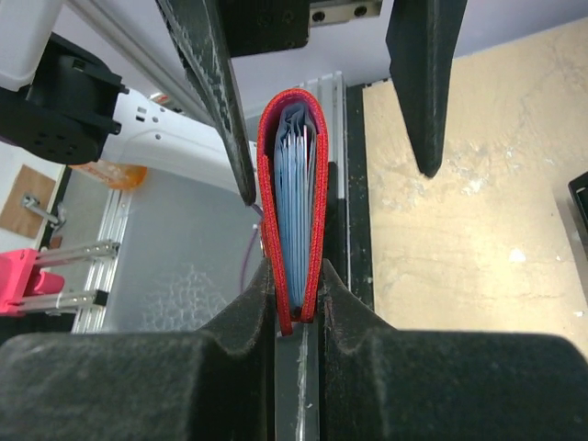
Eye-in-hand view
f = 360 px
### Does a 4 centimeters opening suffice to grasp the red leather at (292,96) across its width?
Yes

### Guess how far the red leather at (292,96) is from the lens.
Approximately 11.2 centimeters

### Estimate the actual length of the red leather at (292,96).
Approximately 7.2 centimeters

